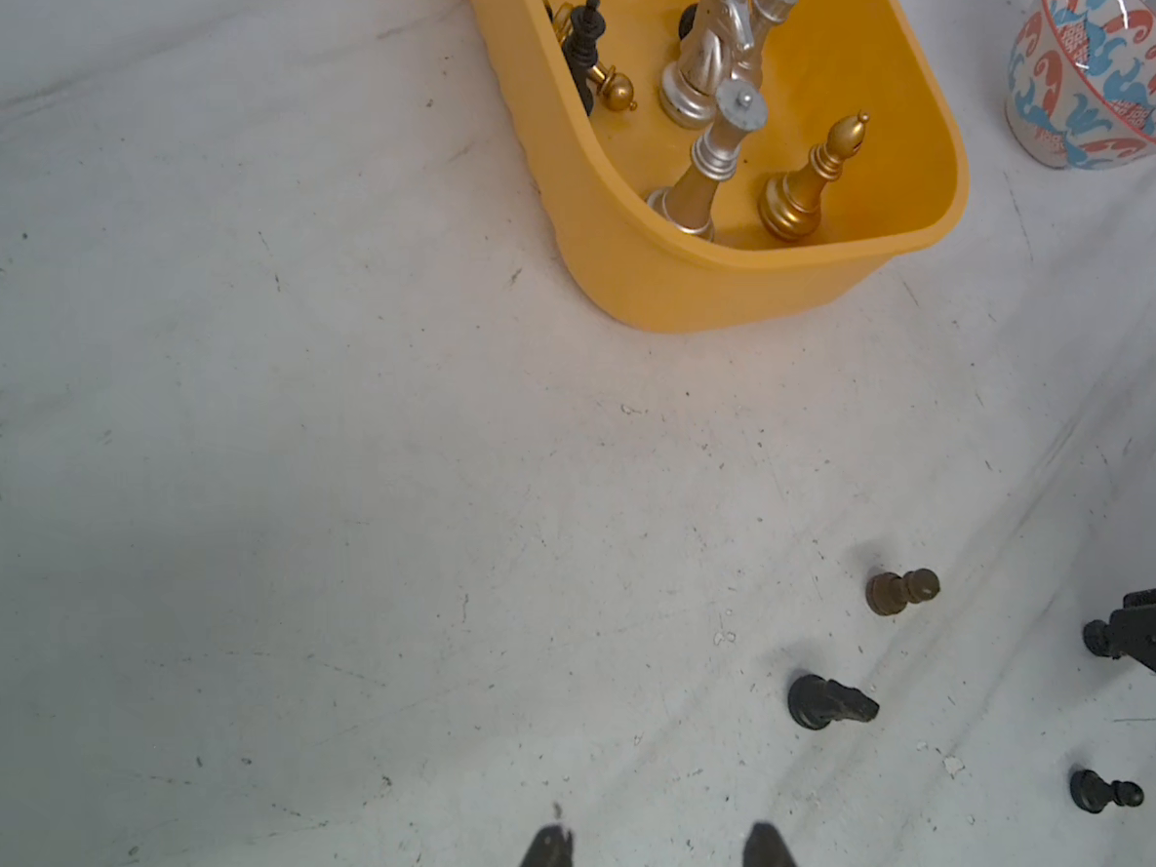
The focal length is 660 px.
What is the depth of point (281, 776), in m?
0.172
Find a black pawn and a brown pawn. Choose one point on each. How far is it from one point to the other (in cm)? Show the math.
Black pawn: at (1090, 789), depth ≈ 26.5 cm
Brown pawn: at (895, 590), depth ≈ 24.9 cm
Gap across the image ≈ 11.5 cm
Depth gap = 26.5 - 24.9 = 1.6 cm
Straight-line distance = √(gap across the image² + depth gap²) = √(11.5² + 1.6²) = 11.6 cm
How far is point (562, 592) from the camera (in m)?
0.213
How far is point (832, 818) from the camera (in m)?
0.227
